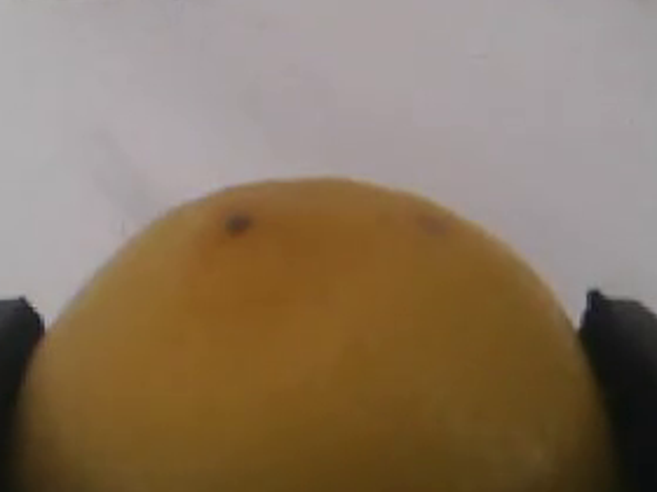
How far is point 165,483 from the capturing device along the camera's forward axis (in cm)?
8.7

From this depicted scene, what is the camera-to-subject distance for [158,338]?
0.092 meters

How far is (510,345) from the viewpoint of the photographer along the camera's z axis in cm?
9.6

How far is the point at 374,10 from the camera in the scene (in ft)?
1.263

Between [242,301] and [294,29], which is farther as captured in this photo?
[294,29]

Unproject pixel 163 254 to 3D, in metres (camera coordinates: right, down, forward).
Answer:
(-0.014, 0.001, 0.099)

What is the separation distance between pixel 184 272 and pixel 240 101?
28.9 cm

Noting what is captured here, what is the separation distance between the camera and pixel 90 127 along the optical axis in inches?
14.84

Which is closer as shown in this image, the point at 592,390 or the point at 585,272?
the point at 592,390

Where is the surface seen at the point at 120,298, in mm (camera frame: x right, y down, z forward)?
(-17, 4, 97)

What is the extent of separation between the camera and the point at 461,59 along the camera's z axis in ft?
1.255

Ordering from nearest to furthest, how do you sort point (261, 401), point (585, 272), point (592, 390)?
point (261, 401) < point (592, 390) < point (585, 272)

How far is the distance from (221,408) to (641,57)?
1.070 ft

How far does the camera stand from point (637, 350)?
0.346 ft

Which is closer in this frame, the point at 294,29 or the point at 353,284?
the point at 353,284

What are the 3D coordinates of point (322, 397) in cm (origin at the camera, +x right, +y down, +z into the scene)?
(0.0, 1.1, 8.7)

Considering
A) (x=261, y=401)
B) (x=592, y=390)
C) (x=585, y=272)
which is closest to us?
(x=261, y=401)

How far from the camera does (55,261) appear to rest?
370mm

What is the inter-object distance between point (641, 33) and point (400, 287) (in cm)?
31.7

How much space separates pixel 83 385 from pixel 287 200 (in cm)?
2.3

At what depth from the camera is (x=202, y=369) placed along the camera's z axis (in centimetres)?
8.9
